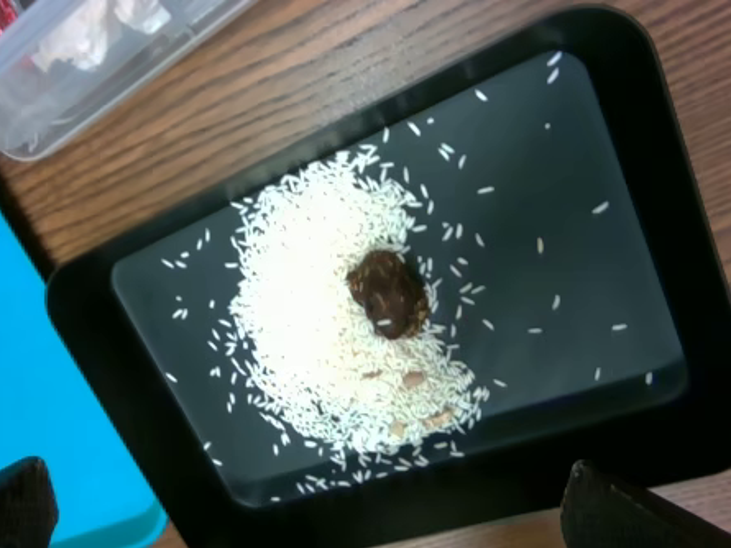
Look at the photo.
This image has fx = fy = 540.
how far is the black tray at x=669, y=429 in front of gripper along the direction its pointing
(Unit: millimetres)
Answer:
I'd say 119 mm.
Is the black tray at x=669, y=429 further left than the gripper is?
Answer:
no
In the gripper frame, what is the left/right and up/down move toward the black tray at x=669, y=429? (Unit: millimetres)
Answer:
You'd move 162 mm to the right and 82 mm down.
